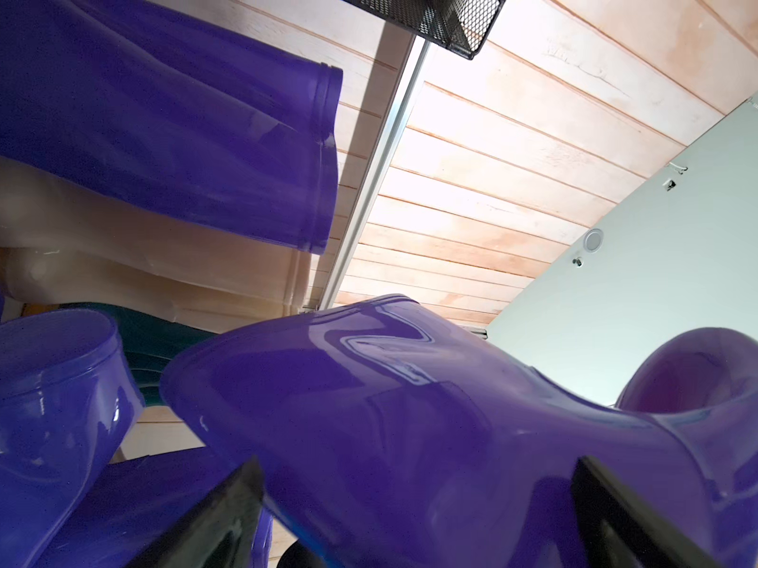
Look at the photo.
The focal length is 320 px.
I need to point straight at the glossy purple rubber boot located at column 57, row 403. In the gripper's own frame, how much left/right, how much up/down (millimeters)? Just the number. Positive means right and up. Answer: (-184, -33)
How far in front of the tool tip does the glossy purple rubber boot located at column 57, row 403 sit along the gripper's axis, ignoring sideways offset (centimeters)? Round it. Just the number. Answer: 6
